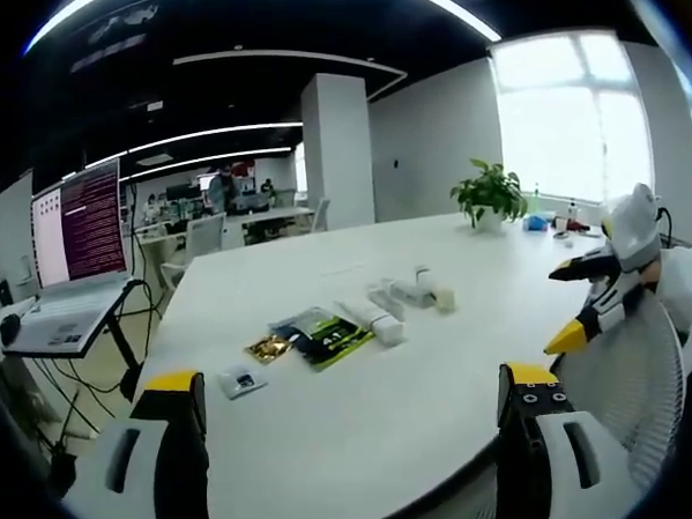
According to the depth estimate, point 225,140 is 490.8 cm from the camera.
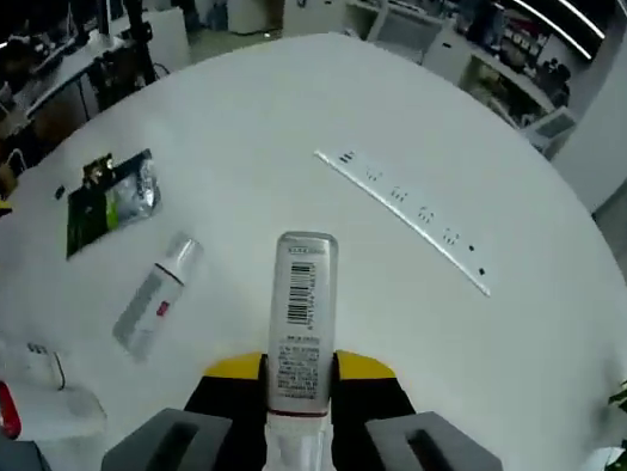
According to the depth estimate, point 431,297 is 24.2 cm from the camera.
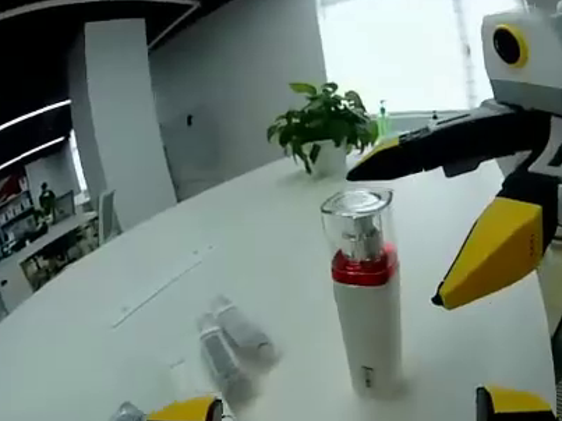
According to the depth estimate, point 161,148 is 305.7 cm from the camera.
